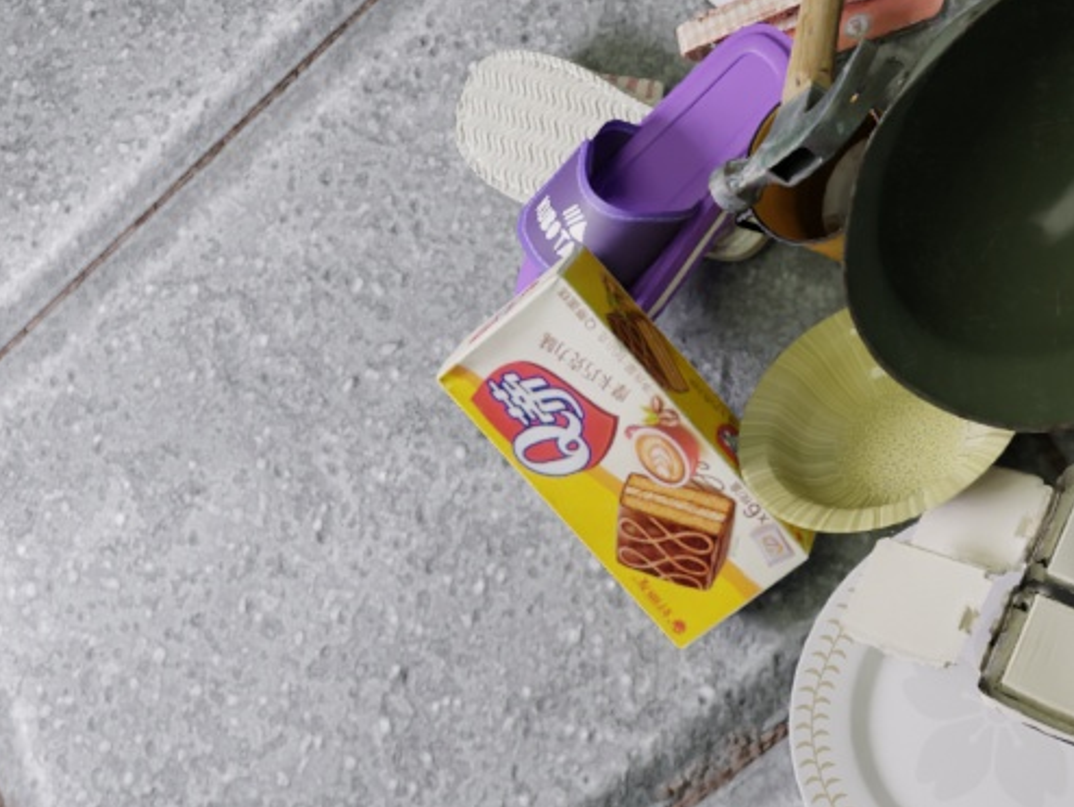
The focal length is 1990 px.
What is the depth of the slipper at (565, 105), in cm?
135.8
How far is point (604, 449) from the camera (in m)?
1.187
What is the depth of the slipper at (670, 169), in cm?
126.0
